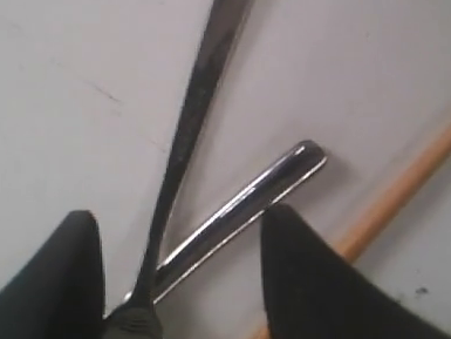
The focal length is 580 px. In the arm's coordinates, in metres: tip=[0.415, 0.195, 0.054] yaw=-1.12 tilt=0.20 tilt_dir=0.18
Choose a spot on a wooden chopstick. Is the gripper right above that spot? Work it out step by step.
Wooden chopstick: at (394, 208)
Spot straight below the gripper: (159, 211)
Offset right in the picture ~ 0.070 m
Offset up in the picture ~ 0.002 m
Picture right, in the arm's axes = (cos(yaw), sin(yaw)) = (cos(-1.12), sin(-1.12)) = (0.436, -0.900)
Picture up, in the arm's axes = (-sin(yaw), cos(yaw)) = (0.900, 0.436)
Move = offset right * picture right + offset up * picture up = 0.070 * (0.436, -0.900) + 0.002 * (0.900, 0.436) = (0.032, -0.062) m
New position = tip + move = (0.415, 0.195) + (0.032, -0.062) = (0.447, 0.133) m
Length of the move = sqrt(0.032**2 + (-0.062)**2) = 0.070 m
Lined up (within 0.02 m)? 0.070 >= 0.02, so no
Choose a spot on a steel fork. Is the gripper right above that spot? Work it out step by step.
Steel fork: at (200, 83)
Spot straight below the gripper: (159, 211)
Offset right in the picture ~ 0.010 m
Offset up in the picture ~ 0.037 m
Picture right, in the arm's axes = (cos(yaw), sin(yaw)) = (cos(-1.12), sin(-1.12)) = (0.436, -0.900)
Picture up, in the arm's axes = (-sin(yaw), cos(yaw)) = (0.900, 0.436)
Move = offset right * picture right + offset up * picture up = 0.010 * (0.436, -0.900) + 0.037 * (0.900, 0.436) = (0.038, 0.007) m
New position = tip + move = (0.415, 0.195) + (0.038, 0.007) = (0.453, 0.202) m
Length of the move = sqrt(0.038**2 + 0.007**2) = 0.039 m
Lined up (within 0.02 m)? 0.039 >= 0.02, so no
